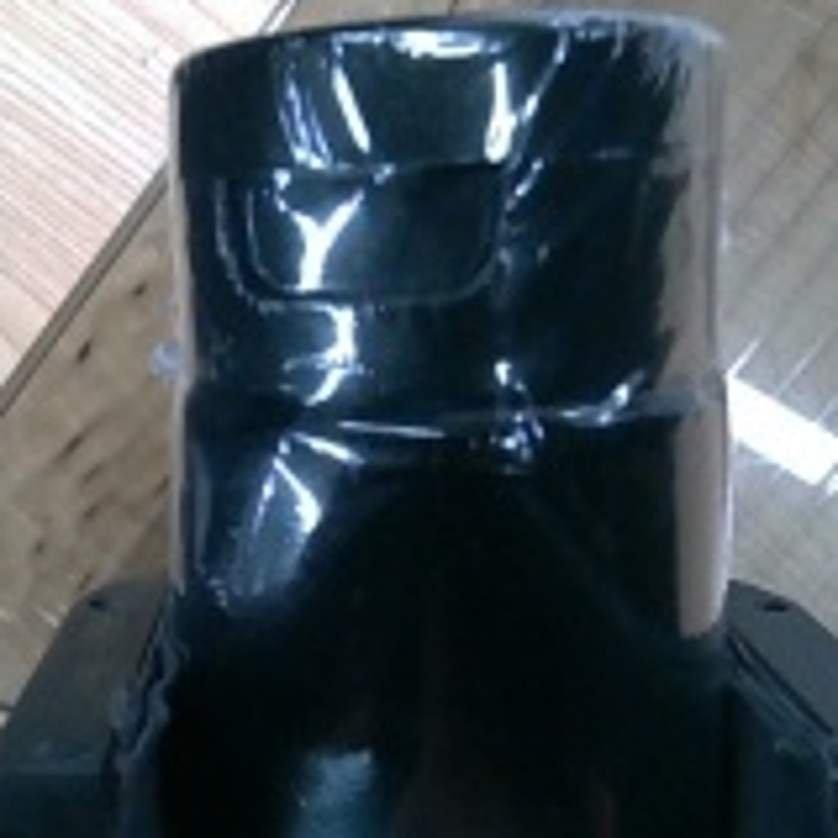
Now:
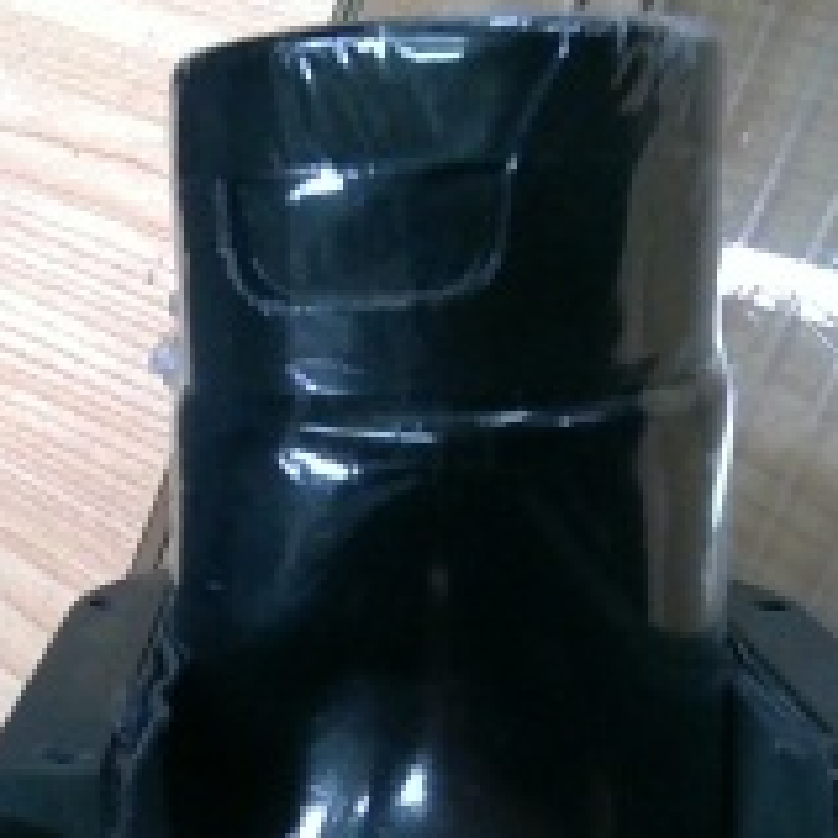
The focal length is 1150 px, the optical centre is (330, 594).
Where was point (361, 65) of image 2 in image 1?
moved
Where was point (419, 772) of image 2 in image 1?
moved
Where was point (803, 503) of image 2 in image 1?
hidden
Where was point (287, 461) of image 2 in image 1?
moved
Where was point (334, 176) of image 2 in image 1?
moved
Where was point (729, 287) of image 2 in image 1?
hidden
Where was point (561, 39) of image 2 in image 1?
moved
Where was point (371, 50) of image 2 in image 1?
moved
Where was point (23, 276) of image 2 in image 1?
[36, 33]
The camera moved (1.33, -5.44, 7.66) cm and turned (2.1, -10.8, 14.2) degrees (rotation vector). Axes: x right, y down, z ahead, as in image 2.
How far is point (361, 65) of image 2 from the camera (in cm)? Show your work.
Same point in image 1: it moved, so can't triangulate
Depth ≈ 6.9 cm
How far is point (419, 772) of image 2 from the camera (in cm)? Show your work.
Same point in image 1: it moved, so can't triangulate
Depth ≈ 7.7 cm
